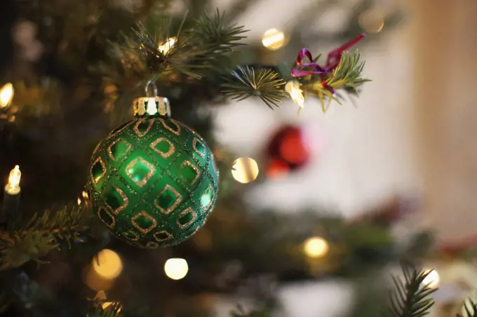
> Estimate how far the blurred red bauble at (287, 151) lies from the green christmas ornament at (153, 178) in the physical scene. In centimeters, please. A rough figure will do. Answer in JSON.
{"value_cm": 33}
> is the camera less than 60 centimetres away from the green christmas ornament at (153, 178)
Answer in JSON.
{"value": true}
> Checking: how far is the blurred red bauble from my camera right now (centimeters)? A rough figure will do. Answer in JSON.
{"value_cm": 63}
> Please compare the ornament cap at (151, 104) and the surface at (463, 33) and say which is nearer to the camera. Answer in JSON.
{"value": "ornament cap at (151, 104)"}
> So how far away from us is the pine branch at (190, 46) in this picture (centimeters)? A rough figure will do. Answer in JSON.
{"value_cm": 36}
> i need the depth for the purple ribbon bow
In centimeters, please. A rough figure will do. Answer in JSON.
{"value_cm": 33}
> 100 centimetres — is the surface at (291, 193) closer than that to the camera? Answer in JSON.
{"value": true}
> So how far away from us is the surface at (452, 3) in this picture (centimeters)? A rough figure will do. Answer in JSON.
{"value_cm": 79}
